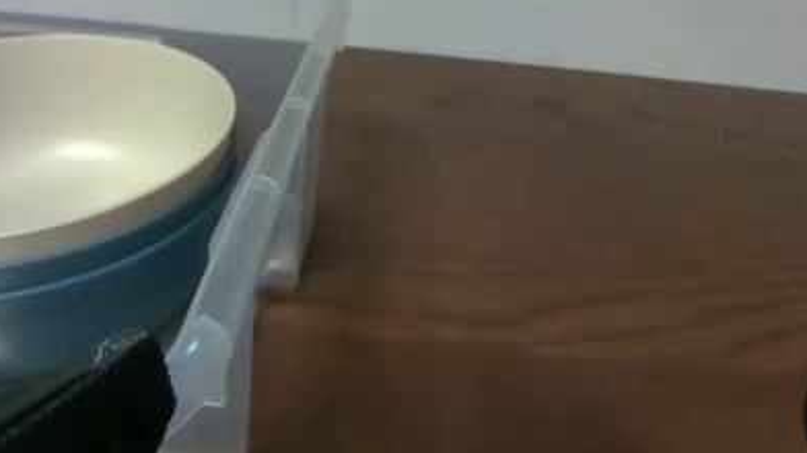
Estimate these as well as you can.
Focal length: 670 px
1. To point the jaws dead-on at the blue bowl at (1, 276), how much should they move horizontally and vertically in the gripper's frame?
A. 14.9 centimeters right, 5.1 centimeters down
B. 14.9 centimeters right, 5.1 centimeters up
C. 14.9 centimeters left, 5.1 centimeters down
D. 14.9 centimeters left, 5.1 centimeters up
C. 14.9 centimeters left, 5.1 centimeters down
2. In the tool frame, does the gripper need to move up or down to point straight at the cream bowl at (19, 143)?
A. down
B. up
A. down
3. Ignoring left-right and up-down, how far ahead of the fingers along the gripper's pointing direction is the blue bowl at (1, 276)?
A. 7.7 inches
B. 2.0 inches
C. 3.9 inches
C. 3.9 inches
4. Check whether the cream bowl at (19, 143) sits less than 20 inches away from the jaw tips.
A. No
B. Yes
B. Yes
